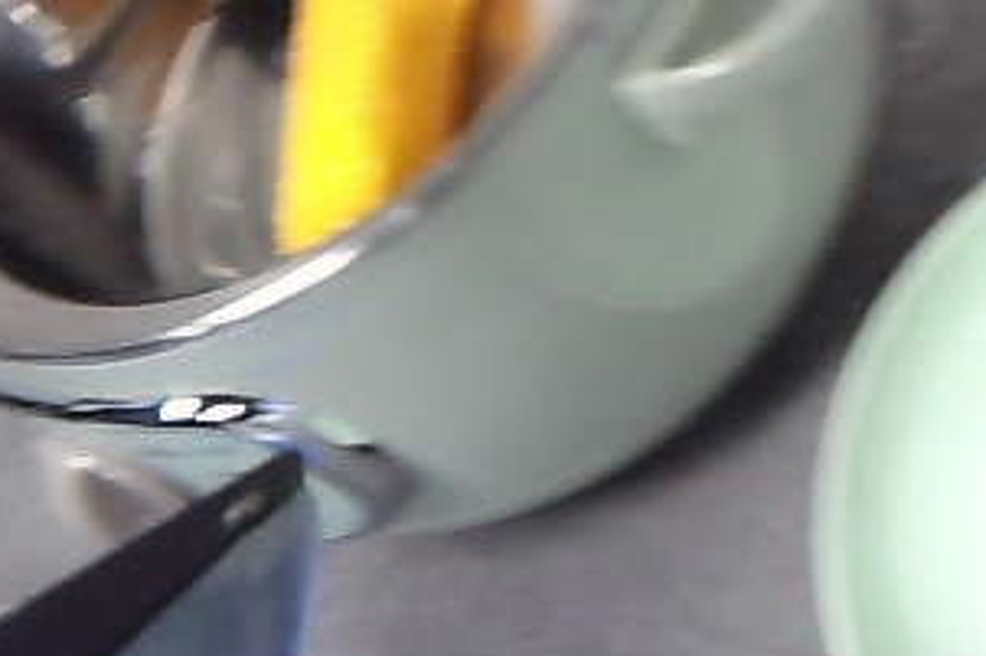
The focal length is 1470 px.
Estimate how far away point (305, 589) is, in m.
0.119
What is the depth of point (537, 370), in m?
0.312
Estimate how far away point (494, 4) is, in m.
0.413
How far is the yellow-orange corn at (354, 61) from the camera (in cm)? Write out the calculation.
Real size ~ 4.7 cm
Opposite edges: (289, 51), (473, 80)
Size in pixels = sqrt((473 - 289)**2 + (80 - 51)**2) = 186 px
Depth = focal length * real size / size in pixels = 1470 * 4.7 / 186 = 37.1 cm
